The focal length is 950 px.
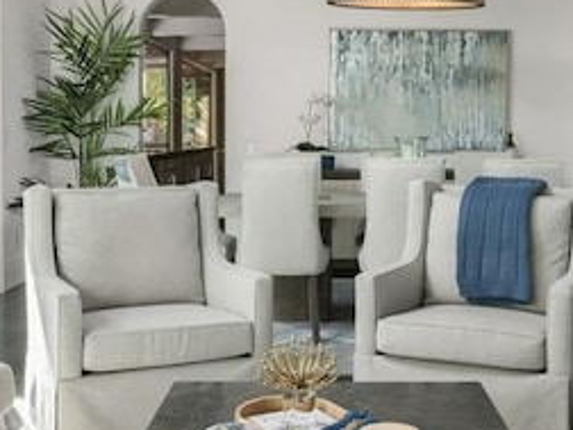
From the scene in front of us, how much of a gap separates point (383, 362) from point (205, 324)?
677mm

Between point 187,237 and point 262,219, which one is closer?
point 187,237

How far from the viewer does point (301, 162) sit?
504 cm

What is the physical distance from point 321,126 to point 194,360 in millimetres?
4518

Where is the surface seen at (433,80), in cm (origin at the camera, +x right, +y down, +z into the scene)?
(121, -110, 770)

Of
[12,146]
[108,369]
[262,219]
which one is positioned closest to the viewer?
[108,369]

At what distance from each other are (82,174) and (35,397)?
3607 millimetres

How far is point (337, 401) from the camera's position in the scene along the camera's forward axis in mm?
2523

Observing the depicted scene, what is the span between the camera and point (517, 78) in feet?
25.1

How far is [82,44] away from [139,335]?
4.26 m

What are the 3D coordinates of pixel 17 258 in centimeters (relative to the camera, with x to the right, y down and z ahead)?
(-196, 31, 706)

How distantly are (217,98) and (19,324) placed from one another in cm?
632

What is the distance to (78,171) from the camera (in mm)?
7586

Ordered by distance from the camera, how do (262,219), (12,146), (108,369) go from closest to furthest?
(108,369) < (262,219) < (12,146)

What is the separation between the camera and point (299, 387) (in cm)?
227

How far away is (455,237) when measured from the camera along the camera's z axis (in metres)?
3.84

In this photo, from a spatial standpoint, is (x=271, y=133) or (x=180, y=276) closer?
(x=180, y=276)

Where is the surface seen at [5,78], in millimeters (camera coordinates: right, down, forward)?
(-1939, -950, 6641)

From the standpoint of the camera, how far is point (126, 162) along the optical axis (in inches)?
210

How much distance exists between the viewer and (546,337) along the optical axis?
11.0ft

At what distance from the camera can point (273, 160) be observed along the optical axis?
511 centimetres

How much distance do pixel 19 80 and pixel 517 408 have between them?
15.9 feet
